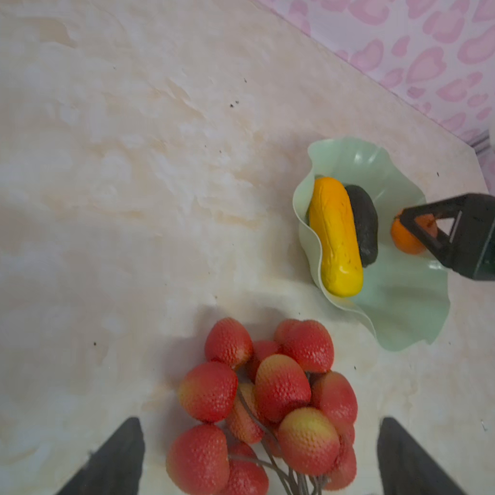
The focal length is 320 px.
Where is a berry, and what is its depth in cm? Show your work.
Location: (277, 402)
Edge pixels: (254, 402), (304, 370)
Span in pixels = √((304 − 254)² + (402 − 370)²) = 59 px
Physical span ≈ 4.0 cm
Distance from the camera = focal length × physical span / span in pixels = 320 × 4.0 / 59 = 21.7 cm
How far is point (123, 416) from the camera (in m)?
0.215
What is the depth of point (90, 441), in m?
0.201
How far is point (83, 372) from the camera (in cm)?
21.1
